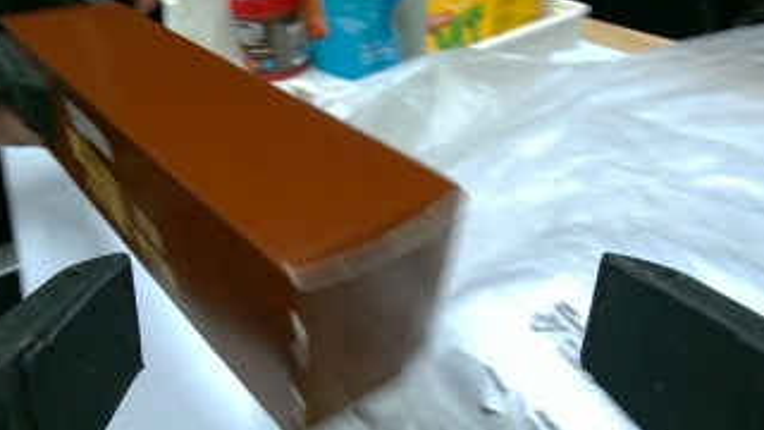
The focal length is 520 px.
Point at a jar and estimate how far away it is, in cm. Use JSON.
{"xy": [263, 1], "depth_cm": 46.1}
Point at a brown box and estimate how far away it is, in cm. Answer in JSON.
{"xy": [182, 118], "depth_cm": 14.1}
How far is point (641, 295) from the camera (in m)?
0.08
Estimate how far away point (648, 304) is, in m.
0.08
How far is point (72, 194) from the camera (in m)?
0.39
